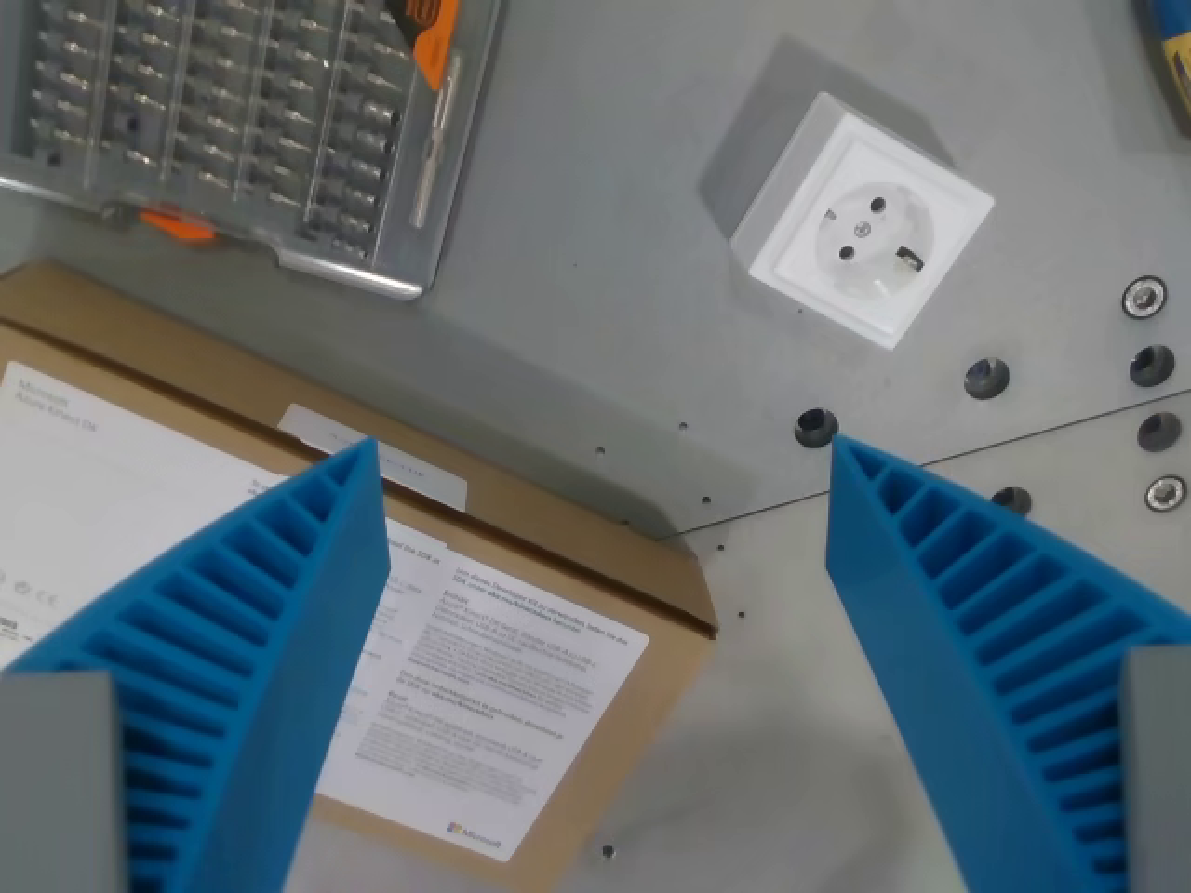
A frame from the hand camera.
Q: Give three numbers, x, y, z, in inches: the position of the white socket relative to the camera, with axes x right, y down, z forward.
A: (3.5, -3.2, 15.5)
